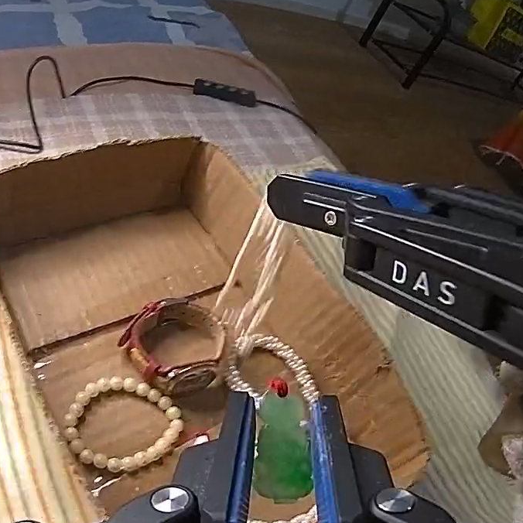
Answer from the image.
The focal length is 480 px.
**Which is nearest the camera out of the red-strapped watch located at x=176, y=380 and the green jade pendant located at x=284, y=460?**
The green jade pendant.

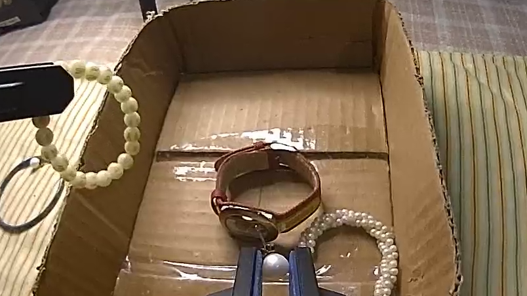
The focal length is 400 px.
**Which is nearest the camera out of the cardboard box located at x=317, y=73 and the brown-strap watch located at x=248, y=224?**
The brown-strap watch.

